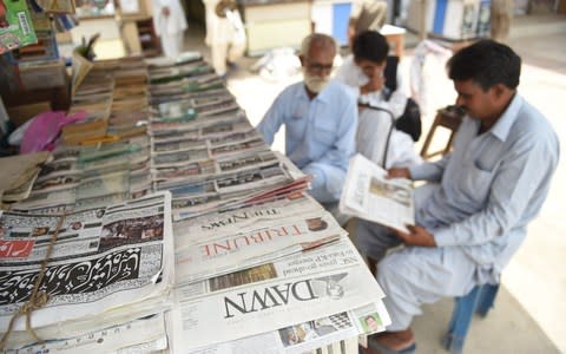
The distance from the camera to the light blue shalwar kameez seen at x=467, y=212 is 160 centimetres.
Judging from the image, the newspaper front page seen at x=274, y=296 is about 37 centimetres long.
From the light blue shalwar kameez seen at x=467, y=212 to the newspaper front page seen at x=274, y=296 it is 90 centimetres.
